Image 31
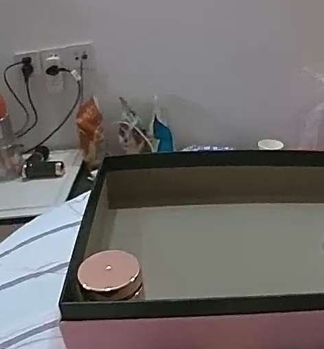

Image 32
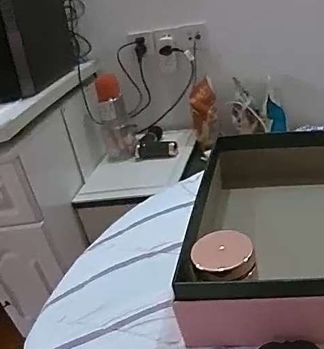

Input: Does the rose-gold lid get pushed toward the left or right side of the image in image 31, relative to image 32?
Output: Left
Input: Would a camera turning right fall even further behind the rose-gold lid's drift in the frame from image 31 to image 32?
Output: No
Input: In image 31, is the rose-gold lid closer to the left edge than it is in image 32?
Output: Yes
